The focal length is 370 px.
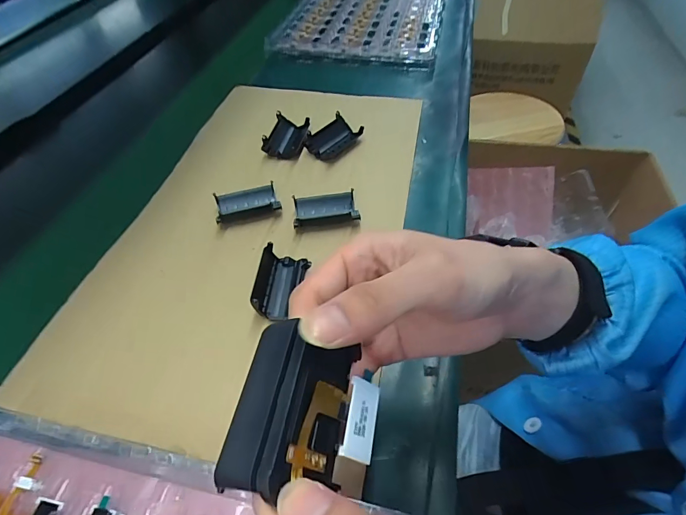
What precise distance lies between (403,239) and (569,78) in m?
1.398

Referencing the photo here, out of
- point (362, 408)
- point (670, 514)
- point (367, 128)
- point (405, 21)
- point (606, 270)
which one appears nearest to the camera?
point (362, 408)

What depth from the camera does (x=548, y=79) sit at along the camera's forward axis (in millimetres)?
1253

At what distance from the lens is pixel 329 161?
49.1 centimetres

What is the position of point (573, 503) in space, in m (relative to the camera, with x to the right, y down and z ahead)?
(0.208, 0.223, 0.341)

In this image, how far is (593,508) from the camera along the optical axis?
0.331 metres

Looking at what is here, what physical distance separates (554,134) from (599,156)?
0.401 meters

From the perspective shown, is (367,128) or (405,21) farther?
(405,21)

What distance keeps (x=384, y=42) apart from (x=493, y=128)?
52.8 centimetres

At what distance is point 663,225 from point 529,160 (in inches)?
17.61

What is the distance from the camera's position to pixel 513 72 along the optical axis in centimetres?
128.3

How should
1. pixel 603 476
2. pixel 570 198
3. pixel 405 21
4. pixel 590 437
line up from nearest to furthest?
pixel 603 476
pixel 590 437
pixel 570 198
pixel 405 21

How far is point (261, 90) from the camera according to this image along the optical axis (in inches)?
23.65

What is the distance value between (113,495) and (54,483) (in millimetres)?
41

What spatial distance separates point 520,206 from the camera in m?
0.730

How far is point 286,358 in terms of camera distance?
152 millimetres

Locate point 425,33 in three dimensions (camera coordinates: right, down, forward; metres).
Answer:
(0.163, -0.440, 0.727)

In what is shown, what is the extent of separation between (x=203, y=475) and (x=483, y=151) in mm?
696

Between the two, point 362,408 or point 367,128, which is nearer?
point 362,408

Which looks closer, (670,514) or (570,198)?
(670,514)

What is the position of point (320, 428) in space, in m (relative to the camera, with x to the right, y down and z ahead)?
(-0.009, 0.067, 0.147)

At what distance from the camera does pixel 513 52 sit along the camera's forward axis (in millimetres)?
1333

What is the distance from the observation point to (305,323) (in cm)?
14.7
